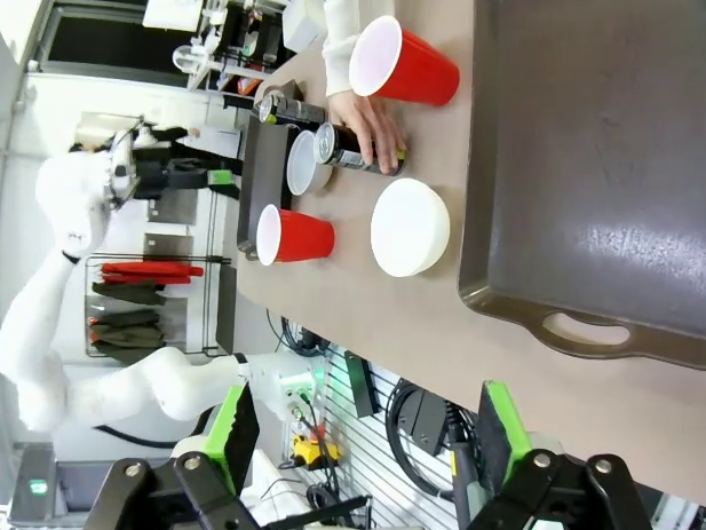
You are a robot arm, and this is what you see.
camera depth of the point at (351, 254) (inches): 25
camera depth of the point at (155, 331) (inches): 140
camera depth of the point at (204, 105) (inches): 128
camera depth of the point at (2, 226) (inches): 97
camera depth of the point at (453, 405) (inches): 24
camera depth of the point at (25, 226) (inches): 102
